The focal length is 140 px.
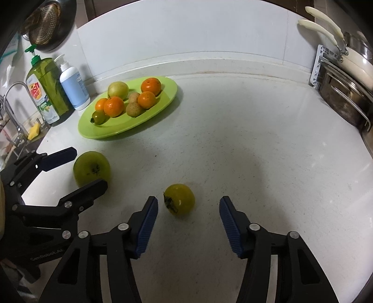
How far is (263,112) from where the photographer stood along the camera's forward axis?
0.219 m

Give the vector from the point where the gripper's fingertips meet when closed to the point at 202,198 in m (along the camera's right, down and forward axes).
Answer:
(0.012, 0.002, 0.012)

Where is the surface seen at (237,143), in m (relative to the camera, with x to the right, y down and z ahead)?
(0.064, -0.023, 0.181)

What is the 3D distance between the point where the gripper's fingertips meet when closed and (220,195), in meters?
0.034

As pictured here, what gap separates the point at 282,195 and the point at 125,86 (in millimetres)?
333

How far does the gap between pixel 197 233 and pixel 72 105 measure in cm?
48.1

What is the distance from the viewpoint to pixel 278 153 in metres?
0.164

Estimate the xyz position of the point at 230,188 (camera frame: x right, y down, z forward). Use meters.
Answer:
(0.043, 0.030, 0.145)

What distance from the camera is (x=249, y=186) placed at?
144 millimetres

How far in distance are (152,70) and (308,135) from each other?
39.3 centimetres

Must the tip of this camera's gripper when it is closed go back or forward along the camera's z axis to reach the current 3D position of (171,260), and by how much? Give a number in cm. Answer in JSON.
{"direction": "back", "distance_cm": 2.3}

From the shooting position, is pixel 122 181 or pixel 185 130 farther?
pixel 185 130

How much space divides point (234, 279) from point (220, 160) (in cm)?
13.1

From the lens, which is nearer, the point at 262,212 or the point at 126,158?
the point at 262,212

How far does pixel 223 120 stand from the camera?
212 mm

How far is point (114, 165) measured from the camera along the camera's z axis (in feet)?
0.582

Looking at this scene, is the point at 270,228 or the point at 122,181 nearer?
the point at 270,228

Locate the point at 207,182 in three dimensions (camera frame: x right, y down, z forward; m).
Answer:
(0.020, 0.024, 0.152)

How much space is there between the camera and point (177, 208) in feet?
0.378

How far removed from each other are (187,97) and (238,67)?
0.200m

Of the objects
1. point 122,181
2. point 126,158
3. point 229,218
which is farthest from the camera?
point 126,158

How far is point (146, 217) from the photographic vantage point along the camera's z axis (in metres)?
0.083

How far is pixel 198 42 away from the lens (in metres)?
0.278

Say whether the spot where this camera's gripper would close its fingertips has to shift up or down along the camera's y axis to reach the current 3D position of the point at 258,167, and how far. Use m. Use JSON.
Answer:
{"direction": "up", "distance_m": 0.029}

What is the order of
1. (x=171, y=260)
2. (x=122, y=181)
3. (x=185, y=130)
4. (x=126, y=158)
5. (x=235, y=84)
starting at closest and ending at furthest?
(x=171, y=260), (x=122, y=181), (x=126, y=158), (x=185, y=130), (x=235, y=84)

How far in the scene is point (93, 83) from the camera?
32.7 centimetres

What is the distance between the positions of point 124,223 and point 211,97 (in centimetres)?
25.6
